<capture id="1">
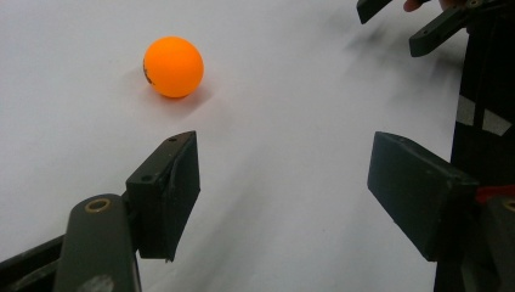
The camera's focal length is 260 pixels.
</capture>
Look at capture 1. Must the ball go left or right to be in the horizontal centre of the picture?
right

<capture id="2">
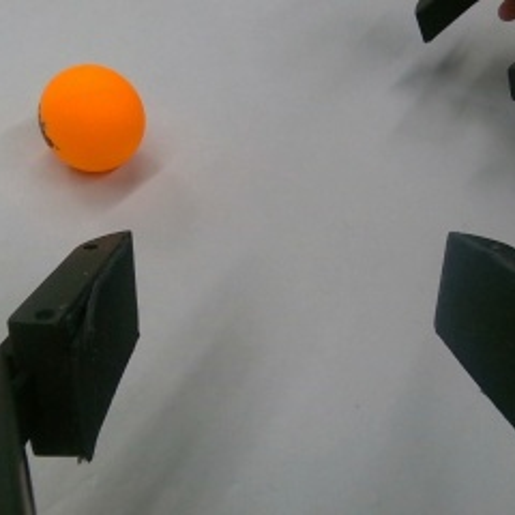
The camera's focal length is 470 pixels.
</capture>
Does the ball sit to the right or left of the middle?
left

